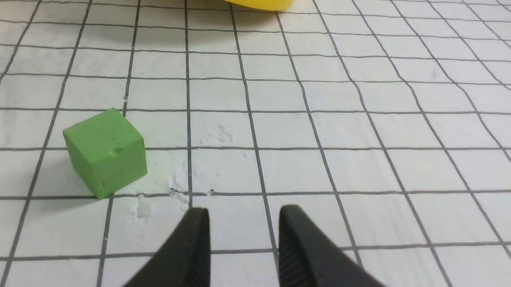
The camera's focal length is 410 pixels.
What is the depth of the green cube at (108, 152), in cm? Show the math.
True size ~ 4.6 cm
Endpoints: (89, 118), (126, 185)
Size in pixels = sqrt((126 - 89)**2 + (185 - 118)**2) = 77 px
Distance = focal length * true size / size in pixels = 410 * 4.6 / 77 = 24.5 cm
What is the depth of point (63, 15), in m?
0.40
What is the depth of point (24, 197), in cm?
24.9
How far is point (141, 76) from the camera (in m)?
0.34
